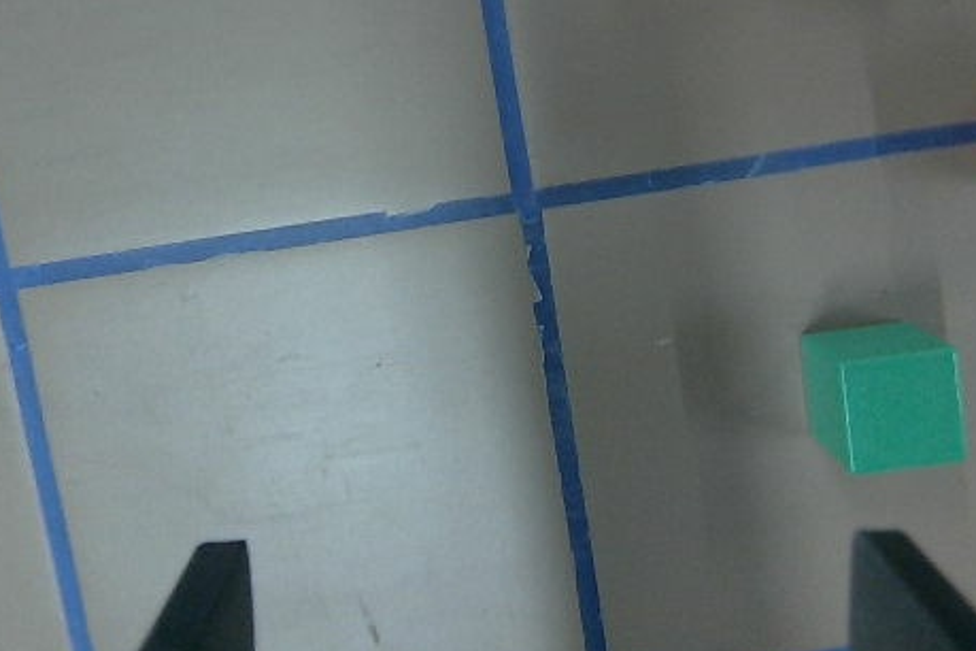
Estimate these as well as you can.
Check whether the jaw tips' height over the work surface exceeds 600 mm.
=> no
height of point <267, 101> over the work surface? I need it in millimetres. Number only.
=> 0
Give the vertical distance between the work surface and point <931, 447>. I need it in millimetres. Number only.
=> 51
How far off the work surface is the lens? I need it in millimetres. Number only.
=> 438
